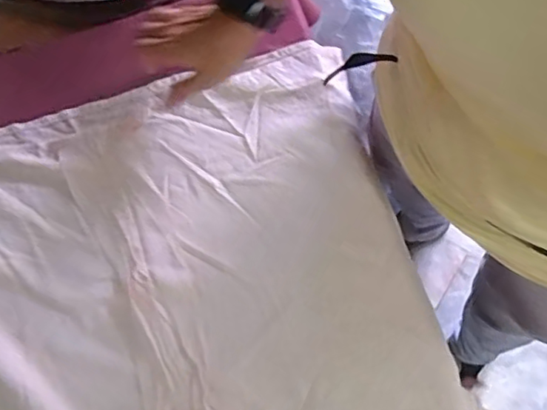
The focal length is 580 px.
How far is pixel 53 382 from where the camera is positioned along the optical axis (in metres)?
0.554

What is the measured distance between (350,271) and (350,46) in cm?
62.1

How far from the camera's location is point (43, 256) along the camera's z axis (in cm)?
59.0

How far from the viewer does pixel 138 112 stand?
62.1 cm

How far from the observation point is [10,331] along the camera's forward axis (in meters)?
0.569

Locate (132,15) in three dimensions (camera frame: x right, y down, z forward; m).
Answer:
(-0.161, -0.222, 0.659)

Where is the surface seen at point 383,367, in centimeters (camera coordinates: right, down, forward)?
(10.5, 14.9, 54.9)

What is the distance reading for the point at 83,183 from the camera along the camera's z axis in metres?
0.601

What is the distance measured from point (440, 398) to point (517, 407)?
877 millimetres

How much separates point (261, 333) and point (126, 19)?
0.382 metres

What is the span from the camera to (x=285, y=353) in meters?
0.555

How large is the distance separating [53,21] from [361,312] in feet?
1.583

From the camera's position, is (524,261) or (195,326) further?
(195,326)

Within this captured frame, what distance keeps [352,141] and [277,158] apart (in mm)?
82

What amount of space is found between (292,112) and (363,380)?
0.914ft

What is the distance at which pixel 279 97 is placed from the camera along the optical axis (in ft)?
2.037

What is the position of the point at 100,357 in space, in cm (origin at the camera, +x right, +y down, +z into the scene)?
(-15.7, 13.7, 56.2)

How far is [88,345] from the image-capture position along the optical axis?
0.564 m

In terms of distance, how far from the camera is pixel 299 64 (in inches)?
25.10

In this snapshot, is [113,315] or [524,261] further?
[113,315]
